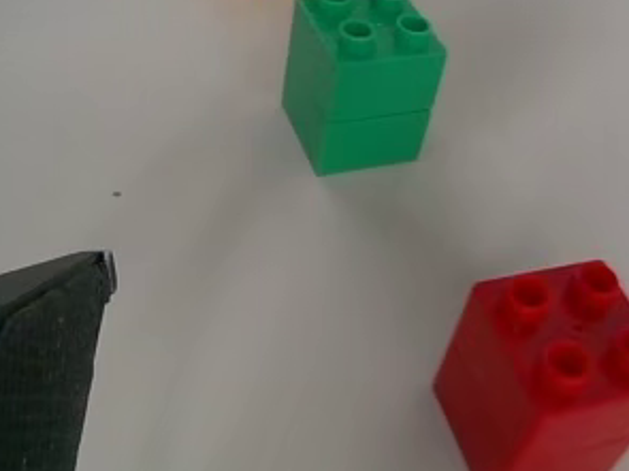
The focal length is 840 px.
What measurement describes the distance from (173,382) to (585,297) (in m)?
0.09

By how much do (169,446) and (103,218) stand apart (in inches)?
2.60

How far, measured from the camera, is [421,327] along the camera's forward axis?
0.20 m

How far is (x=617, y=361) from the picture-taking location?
15.5 centimetres

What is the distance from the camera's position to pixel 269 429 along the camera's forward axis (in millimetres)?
179

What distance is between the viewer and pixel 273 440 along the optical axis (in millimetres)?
178

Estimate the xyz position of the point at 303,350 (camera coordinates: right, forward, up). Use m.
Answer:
(-0.002, 0.194, -0.026)

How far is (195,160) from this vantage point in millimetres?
231

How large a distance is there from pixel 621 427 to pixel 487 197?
88 mm

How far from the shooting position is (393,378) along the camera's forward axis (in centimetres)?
19.2

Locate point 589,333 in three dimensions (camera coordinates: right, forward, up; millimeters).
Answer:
(53, 162, -19)

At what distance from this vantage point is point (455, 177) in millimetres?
238

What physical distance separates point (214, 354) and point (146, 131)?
0.08 m

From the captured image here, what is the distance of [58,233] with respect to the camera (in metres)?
0.21

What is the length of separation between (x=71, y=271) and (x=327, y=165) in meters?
0.14

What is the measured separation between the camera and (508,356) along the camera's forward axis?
158mm

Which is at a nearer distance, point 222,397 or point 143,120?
point 222,397

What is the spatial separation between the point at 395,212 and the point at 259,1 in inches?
3.93

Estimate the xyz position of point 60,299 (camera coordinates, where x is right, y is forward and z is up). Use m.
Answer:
(-0.025, 0.086, -0.006)

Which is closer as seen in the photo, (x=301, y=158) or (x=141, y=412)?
(x=141, y=412)
